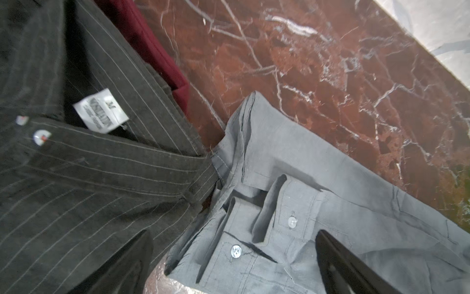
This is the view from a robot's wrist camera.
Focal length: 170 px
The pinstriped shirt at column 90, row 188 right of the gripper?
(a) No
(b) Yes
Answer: (a) No
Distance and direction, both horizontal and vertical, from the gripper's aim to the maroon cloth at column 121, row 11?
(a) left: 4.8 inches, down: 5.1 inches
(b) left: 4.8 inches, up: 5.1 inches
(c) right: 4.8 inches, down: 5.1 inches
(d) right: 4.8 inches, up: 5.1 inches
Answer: (b) left: 4.8 inches, up: 5.1 inches
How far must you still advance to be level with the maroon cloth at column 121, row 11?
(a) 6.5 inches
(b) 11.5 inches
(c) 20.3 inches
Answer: (a) 6.5 inches
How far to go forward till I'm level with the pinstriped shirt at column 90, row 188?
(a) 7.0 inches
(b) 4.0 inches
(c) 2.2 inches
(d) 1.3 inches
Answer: (d) 1.3 inches
